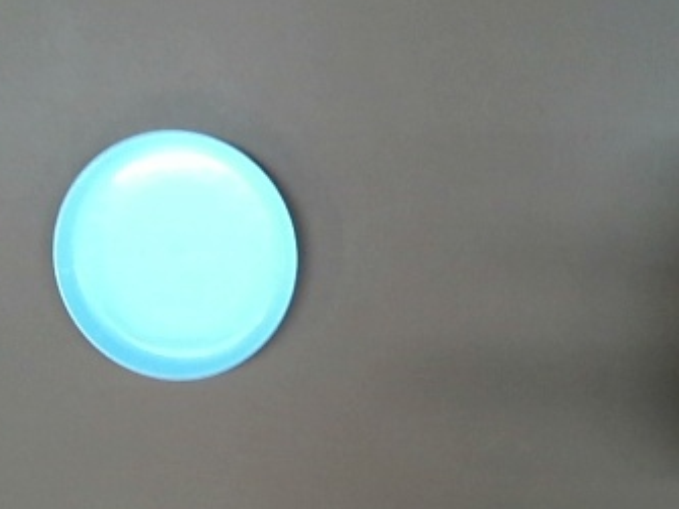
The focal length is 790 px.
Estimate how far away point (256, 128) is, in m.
0.583
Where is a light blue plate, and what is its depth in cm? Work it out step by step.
Location: (173, 232)
Opposite edges: (64, 199), (286, 310)
Span in the image = sqrt((286 - 64)^2 + (310 - 199)^2) = 248 px
Actual span ≈ 18.6 cm
Distance from the camera = focal length * actual span / span in the image = 790 * 18.6 / 248 = 59.3 cm
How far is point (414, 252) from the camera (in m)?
0.584
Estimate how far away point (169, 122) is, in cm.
59.0
